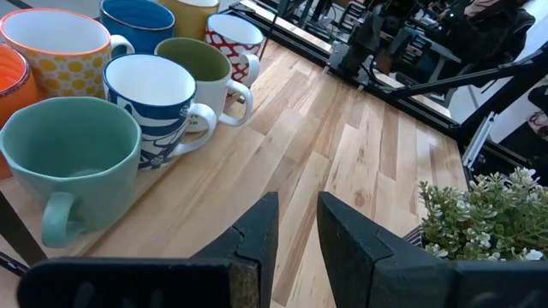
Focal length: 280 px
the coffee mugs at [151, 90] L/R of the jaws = Left.
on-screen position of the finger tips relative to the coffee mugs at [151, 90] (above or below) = Below.
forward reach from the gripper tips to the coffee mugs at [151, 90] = 17 centimeters.
